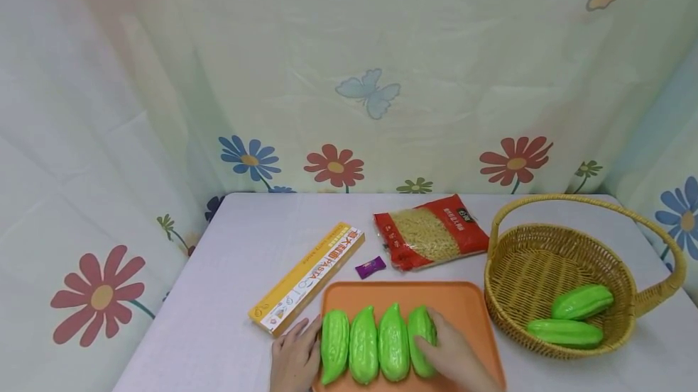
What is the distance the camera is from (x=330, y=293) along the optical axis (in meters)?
0.683

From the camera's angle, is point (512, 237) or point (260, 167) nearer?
point (512, 237)

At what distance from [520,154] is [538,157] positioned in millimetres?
56

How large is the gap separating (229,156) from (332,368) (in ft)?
1.886

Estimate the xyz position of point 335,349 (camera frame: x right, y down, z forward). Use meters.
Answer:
(-0.021, 0.273, 0.563)

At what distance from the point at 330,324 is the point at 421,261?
0.224 metres

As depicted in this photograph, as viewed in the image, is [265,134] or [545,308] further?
[265,134]

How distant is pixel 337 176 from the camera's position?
866 mm

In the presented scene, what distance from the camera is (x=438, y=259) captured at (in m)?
0.695

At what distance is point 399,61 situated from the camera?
0.598 m

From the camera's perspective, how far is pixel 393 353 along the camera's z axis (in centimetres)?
54.5

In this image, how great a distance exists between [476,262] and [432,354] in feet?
0.839

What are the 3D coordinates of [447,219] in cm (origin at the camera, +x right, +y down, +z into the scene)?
(22.0, 5.7, 74.8)

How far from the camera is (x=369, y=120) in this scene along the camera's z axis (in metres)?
0.705

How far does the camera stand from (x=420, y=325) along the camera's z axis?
22.51 inches

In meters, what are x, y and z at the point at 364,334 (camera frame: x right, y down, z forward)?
(0.027, 0.253, 0.573)

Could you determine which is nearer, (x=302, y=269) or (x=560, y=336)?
(x=560, y=336)

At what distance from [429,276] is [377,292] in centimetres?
10.9

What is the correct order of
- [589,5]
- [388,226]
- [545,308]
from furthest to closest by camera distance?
[388,226], [545,308], [589,5]

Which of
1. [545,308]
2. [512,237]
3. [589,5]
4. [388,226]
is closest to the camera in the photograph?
[589,5]

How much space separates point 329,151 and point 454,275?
407 mm

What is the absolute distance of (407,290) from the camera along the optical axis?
2.213ft

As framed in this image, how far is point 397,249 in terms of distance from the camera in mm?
709
